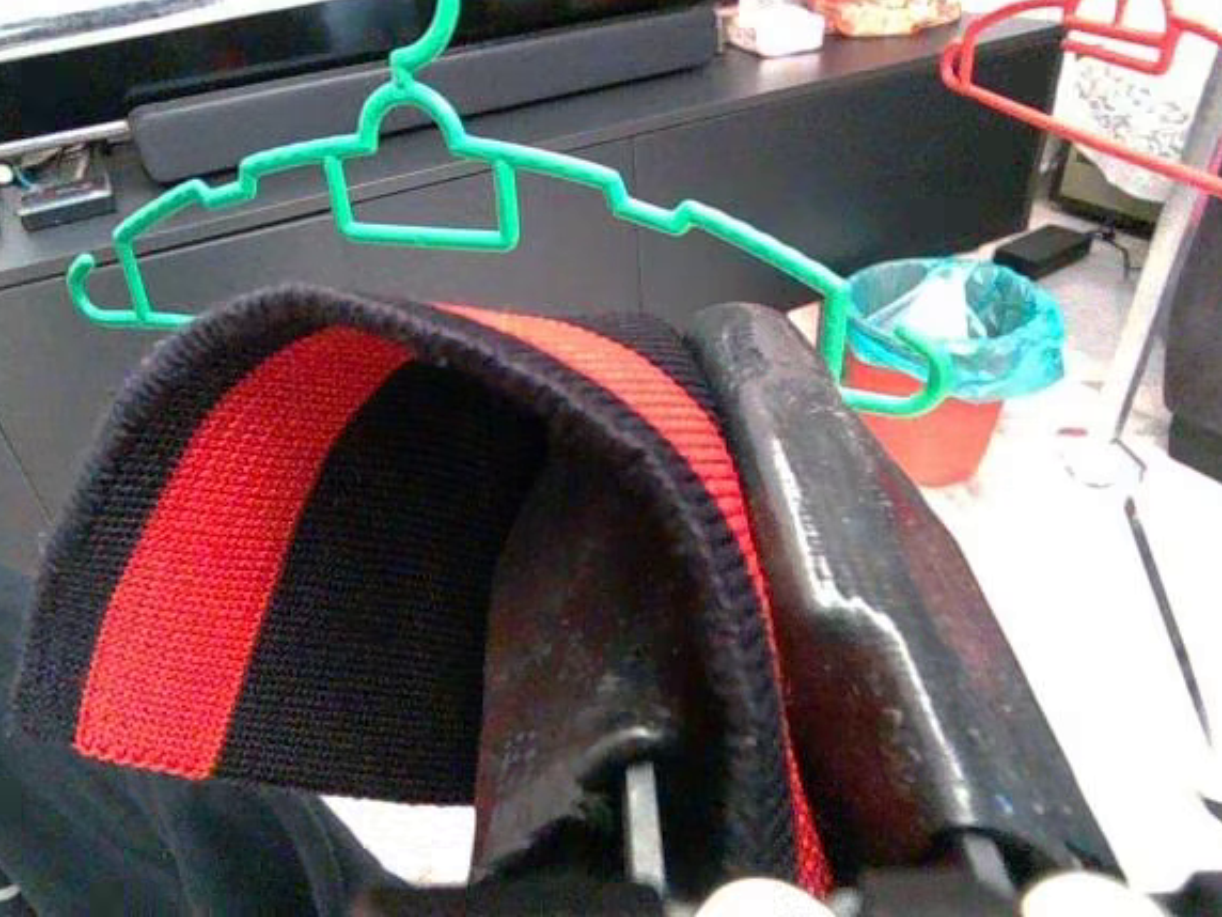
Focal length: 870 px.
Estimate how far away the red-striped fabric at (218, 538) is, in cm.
8.1
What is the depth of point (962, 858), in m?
0.06
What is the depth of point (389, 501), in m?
0.09
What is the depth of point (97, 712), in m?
0.08
